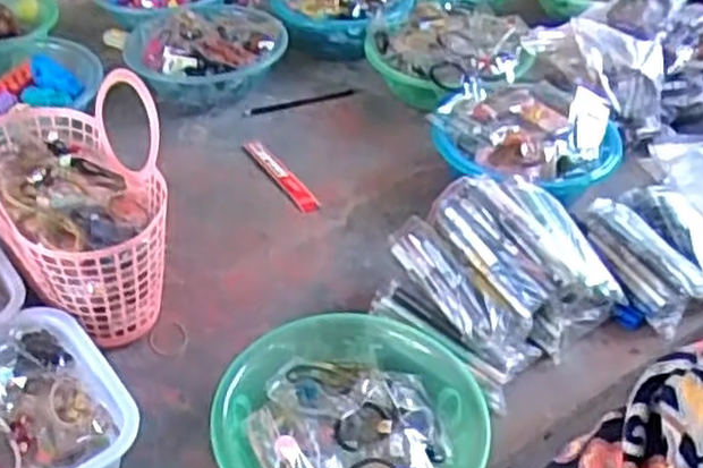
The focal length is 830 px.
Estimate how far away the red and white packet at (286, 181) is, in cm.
110.7
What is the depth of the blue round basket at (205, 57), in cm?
128.6
